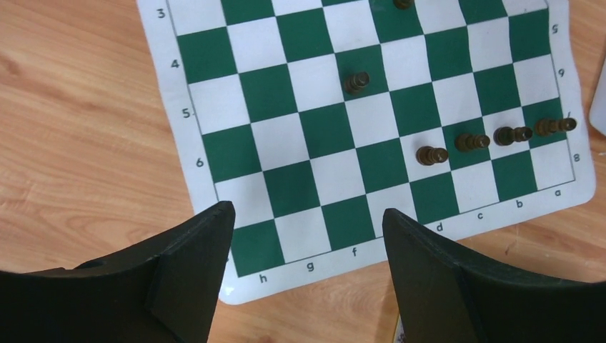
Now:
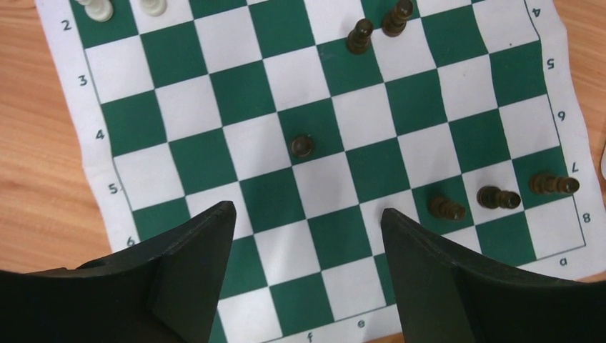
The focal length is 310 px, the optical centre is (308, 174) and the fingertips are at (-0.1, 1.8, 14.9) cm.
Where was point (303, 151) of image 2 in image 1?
[364, 82]
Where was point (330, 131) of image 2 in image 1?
[377, 73]
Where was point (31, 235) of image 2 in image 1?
[106, 153]
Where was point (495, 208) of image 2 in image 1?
[509, 144]
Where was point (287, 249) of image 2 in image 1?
[337, 173]
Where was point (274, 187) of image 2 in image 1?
[328, 119]
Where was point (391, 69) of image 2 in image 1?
[430, 24]
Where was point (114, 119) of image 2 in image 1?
[189, 51]
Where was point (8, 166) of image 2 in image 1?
[87, 89]
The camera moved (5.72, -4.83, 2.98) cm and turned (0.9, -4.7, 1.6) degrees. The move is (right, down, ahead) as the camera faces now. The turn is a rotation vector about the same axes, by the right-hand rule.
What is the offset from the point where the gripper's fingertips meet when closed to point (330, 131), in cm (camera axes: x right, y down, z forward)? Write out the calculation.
Same point in image 1: (377, 73)
Lens distortion: small
With the camera's turn undone = (377, 73) rotated by (-0.9, 4.7, -1.6) degrees = (401, 74)
Disparity in x = 401 - 330 = 71 px
Pixels from centre = 401 - 308 = 93 px
Depth = (focal length * move right - pixels from centre * move ahead) / disparity = (310 * 5.72 - 93 * 2.98) / 71 = (1773.2 - 277.14) / 71 = 1496.06 / 71 = 21.1 cm
Right of the camera = (x - centre x) * depth / focal length = (330 - 308) * 21.1 / 310 = 1.5 cm
Down from the camera = (y - centre y) * depth / focal length = (131 - 174) * 21.1 / 310 = -2.9 cm
Offset = (right, down, depth) - fingertips = (1.5, -2.9, 21.1) - (-0.1, 1.8, 14.9) = (1.6, -4.7, 6.2) cm
Would closing now pinch that exact spot? no
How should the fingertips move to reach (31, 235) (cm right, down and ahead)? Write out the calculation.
Same point in image 1: (106, 153)
Lens distortion: small
With the camera's turn undone = (106, 153) rotated by (-0.9, 4.7, -1.6) degrees = (140, 164)
Disparity in x = 140 - 31 = 109 px
Pixels from centre = 140 - 308 = -168 px
Depth = (focal length * move right - pixels from centre * move ahead) / disparity = (310 * 5.72 - (-168) * 2.98) / 109 = (1773.2 - (-500.64)) / 109 = 2273.84 / 109 = 20.9 cm
Right of the camera ≈ -19.0 cm
Down from the camera ≈ 4.1 cm
Offset = (right, down, depth) - fingertips = (-19.0, 4.1, 20.9) - (-0.1, 1.8, 14.9) = (-18.9, 2.3, 6.0) cm
Would closing now pinch that exact spot? no
